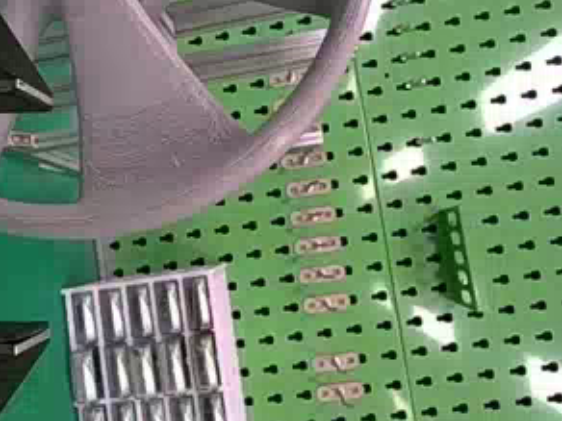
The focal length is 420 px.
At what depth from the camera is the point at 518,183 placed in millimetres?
736

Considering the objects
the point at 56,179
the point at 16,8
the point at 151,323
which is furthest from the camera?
the point at 56,179

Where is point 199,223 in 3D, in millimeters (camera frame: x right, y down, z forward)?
(-145, 24, 721)

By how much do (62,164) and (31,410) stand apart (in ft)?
1.11

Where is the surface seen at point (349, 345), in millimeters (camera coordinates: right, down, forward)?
(112, 226, 709)

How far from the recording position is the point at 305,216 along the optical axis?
0.72 metres

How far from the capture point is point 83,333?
1.823ft

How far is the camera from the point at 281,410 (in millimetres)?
699

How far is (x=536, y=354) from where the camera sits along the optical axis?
71.4 centimetres

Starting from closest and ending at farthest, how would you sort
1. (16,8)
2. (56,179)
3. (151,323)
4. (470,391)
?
(16,8), (151,323), (56,179), (470,391)

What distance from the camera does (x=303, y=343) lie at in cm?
70.7

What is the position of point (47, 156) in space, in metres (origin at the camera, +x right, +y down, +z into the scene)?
(-0.327, -0.076, 0.547)

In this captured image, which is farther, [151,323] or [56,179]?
[56,179]

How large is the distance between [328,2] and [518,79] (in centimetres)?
67.3

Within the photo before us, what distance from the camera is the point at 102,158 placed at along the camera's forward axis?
0.19 metres

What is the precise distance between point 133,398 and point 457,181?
24.09 inches

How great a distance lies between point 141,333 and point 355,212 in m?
0.40

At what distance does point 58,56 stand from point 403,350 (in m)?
0.65

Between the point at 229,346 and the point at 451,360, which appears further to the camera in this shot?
the point at 451,360

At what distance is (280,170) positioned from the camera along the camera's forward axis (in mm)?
730

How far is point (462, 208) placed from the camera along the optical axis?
66.3 cm

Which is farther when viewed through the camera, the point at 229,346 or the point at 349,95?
the point at 349,95

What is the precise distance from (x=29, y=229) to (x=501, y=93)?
0.77 metres
